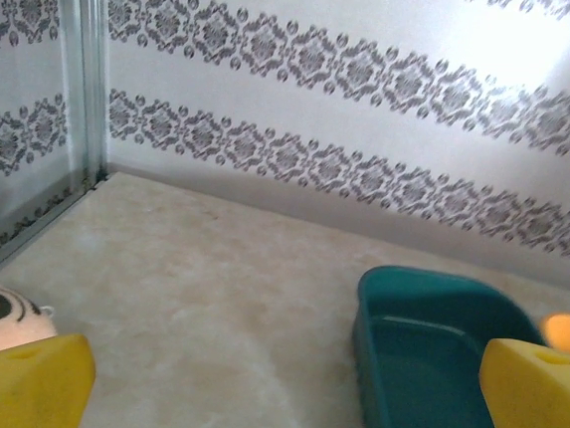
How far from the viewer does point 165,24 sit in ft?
1.530

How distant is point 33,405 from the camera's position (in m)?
0.073

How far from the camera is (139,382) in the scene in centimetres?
30.0

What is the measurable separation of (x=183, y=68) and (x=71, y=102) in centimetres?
15.0

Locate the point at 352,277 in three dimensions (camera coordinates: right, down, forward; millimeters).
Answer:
(80, 75, 463)

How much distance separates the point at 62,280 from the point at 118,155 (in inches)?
9.79

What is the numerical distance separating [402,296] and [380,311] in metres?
0.027

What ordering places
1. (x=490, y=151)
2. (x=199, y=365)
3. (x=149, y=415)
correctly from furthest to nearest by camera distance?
1. (x=490, y=151)
2. (x=199, y=365)
3. (x=149, y=415)

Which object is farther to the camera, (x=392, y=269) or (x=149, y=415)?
(x=392, y=269)

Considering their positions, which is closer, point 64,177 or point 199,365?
point 199,365

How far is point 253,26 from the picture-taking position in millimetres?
455

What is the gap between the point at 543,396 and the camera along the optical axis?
74 mm

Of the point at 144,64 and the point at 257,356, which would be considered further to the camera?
the point at 144,64

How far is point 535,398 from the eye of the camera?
0.076 meters

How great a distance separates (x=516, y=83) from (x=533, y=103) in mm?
33

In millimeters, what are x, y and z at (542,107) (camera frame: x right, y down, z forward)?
(303, -125, 456)

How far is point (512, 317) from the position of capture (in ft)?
1.203

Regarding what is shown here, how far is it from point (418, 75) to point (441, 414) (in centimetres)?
35.7

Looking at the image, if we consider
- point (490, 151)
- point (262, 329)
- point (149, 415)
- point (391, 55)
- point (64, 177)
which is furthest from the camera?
point (64, 177)

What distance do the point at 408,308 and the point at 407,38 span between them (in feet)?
0.974

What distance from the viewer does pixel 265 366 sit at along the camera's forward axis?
0.335m

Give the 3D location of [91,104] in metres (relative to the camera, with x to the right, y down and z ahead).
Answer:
(-0.255, -0.145, 0.511)

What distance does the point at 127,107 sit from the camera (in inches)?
20.73
